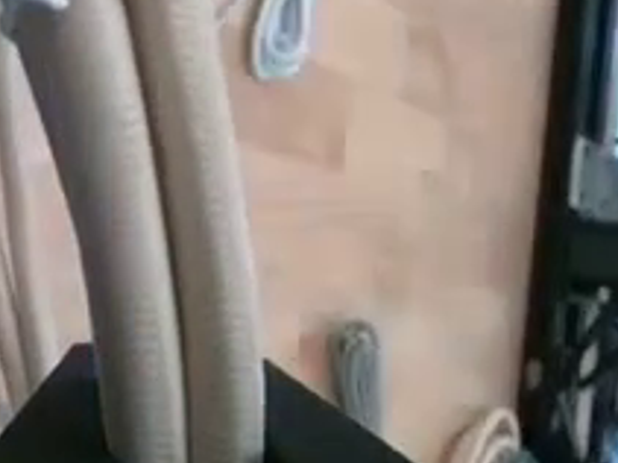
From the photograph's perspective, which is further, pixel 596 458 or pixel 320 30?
pixel 596 458

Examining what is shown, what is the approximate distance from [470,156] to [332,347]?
7.54 inches

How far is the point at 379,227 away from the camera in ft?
1.741

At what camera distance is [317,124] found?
0.469 meters

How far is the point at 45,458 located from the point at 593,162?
28.31 inches

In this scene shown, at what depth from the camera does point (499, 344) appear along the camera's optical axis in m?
0.693

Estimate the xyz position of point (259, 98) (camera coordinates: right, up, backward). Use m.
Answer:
(-0.023, 0.058, -0.423)

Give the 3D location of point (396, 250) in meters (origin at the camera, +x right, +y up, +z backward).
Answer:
(0.044, -0.010, -0.550)

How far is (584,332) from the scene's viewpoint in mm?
753

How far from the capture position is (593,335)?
2.475 feet

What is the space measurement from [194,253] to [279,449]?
1.8 centimetres

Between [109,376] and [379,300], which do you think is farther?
[379,300]

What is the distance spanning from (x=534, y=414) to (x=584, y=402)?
0.151 feet

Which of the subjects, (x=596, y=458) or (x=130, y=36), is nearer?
(x=130, y=36)

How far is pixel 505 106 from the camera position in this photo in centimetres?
67.3

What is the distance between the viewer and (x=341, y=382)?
1.634 ft

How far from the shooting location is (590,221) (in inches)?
29.33
